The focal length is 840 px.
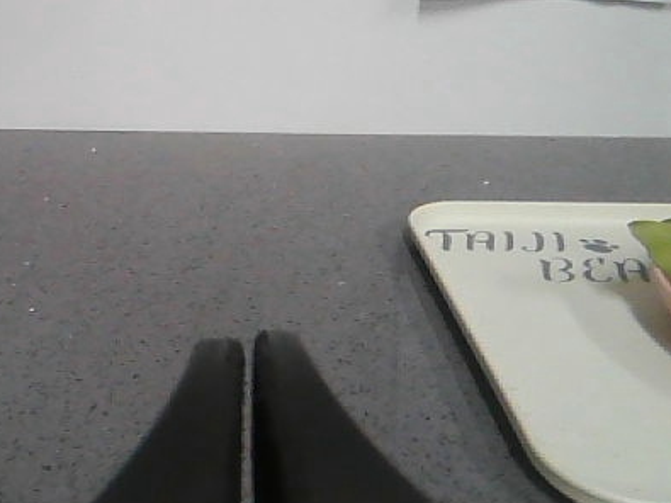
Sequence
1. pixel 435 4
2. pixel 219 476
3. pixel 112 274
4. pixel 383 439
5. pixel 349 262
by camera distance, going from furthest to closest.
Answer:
pixel 435 4, pixel 349 262, pixel 112 274, pixel 383 439, pixel 219 476

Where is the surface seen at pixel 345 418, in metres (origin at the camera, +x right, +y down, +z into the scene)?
(0.001, 0.018, 0.094)

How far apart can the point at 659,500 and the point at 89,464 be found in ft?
0.633

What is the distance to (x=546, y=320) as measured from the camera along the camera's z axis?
41.5cm

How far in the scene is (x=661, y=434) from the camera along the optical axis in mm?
339

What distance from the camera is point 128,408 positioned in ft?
1.060

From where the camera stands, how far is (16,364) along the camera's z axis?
34.4cm

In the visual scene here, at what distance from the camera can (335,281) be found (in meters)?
0.442

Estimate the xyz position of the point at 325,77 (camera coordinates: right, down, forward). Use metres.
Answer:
(-0.008, -0.140, 0.670)

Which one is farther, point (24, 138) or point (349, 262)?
point (24, 138)

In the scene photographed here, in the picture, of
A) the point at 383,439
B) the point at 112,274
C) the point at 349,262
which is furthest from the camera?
the point at 349,262

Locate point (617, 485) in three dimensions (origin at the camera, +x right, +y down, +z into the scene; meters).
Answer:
(0.095, 0.079, 0.310)

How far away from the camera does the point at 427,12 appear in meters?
0.660

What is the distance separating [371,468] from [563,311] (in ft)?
1.167

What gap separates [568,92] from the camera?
707 millimetres

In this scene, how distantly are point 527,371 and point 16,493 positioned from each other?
210mm

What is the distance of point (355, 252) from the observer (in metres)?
0.479

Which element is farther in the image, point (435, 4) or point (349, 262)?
point (435, 4)

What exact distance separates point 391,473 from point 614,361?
0.322m

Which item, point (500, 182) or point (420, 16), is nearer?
point (500, 182)

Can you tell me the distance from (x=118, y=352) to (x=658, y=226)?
255 mm

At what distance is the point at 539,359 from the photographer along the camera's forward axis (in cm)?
38.0

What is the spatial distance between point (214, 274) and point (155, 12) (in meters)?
0.284
